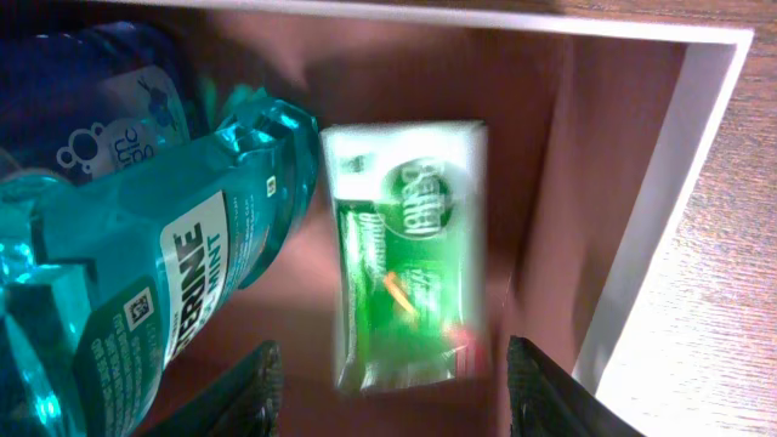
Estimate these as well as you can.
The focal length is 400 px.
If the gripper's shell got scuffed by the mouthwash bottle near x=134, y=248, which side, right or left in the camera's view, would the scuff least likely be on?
right
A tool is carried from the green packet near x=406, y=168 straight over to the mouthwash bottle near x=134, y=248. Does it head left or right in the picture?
left
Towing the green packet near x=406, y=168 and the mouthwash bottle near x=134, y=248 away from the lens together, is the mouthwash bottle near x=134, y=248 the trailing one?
yes
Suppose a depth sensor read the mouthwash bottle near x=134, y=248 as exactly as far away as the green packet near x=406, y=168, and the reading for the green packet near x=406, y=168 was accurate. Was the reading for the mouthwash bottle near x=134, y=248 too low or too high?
too high
